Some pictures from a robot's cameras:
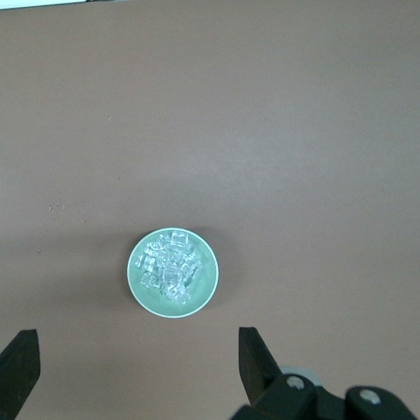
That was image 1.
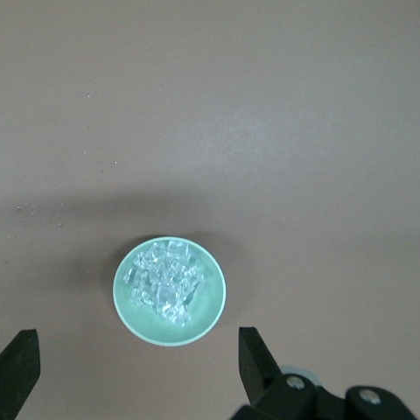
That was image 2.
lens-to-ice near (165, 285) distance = 17 inches
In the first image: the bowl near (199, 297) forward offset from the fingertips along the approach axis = 13 inches
